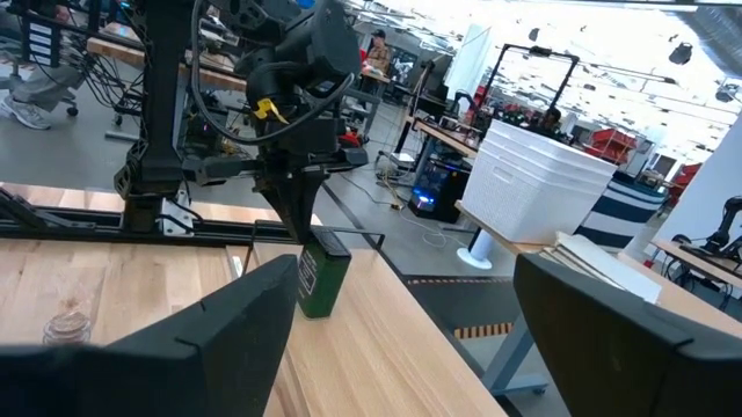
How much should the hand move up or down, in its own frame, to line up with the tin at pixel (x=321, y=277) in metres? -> 0.150 metres down
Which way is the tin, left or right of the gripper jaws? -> left
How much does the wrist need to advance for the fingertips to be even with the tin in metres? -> about 0.243 metres
